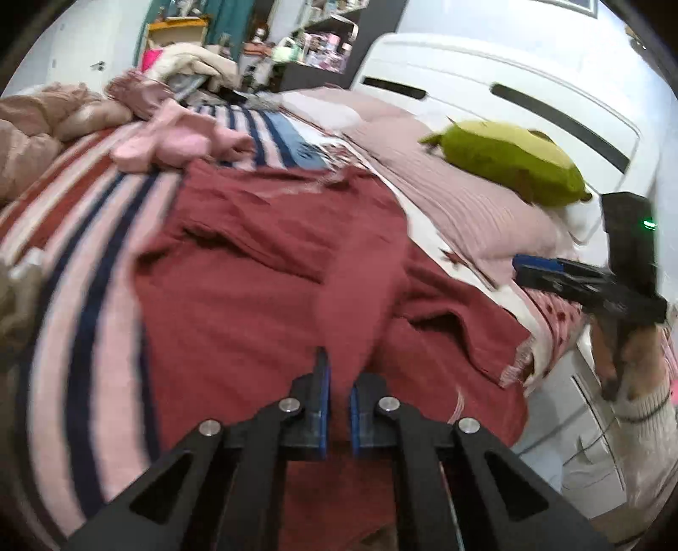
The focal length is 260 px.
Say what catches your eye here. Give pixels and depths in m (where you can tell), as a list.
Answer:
- smooth green cushion (509, 160): 0.405 m
- striped blanket (81, 262)
- red garment (263, 271): 0.221 m

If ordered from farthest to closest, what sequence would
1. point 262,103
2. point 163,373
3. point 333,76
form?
point 333,76 > point 262,103 > point 163,373

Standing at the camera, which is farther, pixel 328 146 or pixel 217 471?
pixel 328 146

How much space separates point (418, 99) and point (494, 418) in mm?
1152

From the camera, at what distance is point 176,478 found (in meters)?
0.048

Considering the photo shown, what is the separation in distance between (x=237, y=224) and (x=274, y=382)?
163 mm

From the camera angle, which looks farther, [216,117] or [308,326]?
[216,117]

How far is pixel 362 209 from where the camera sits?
34.9cm

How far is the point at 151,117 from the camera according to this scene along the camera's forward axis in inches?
23.77

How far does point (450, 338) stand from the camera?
8.99 inches

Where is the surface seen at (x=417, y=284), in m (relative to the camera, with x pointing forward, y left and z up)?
(0.251, -0.079, 0.002)

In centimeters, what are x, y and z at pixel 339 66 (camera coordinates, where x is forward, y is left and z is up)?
(116.3, -1.1, 134.2)

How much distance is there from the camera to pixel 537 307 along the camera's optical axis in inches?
12.74

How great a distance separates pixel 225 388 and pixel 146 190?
343mm

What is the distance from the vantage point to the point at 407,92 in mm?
896

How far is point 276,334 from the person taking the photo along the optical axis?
0.180 metres

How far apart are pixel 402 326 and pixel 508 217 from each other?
32.5 centimetres

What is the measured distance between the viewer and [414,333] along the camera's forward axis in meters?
0.208
